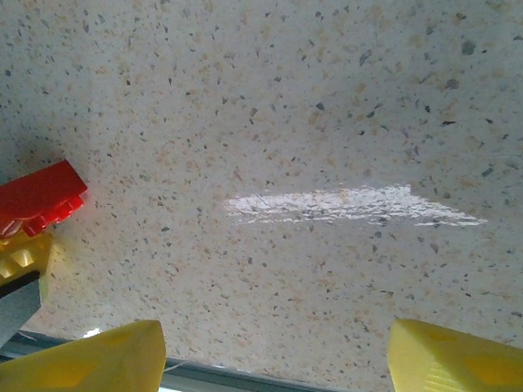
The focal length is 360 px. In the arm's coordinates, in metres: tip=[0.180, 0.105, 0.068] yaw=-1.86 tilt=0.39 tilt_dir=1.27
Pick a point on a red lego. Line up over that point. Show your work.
Red lego: at (37, 200)
Where the gripper would land: (332, 229)
Gap right in the picture ≈ -0.138 m
Gap up in the picture ≈ 0.001 m
Picture right, in the arm's axes = (cos(yaw), sin(yaw)) = (cos(-1.86), sin(-1.86)) = (-0.285, -0.958)
Picture up, in the arm's axes = (-sin(yaw), cos(yaw)) = (0.958, -0.285)
Move = gap right × picture right + gap up × picture up = -0.138 × (-0.285, -0.958) + 0.001 × (0.958, -0.285) = (0.040, 0.132) m
Target = tip + move = (0.180, 0.105) + (0.040, 0.132) = (0.220, 0.237) m
Distance to move = √(0.040² + 0.132²) = 0.138 m
Already lined up (within 0.02 m)? 0.138 ≥ 0.02, so no
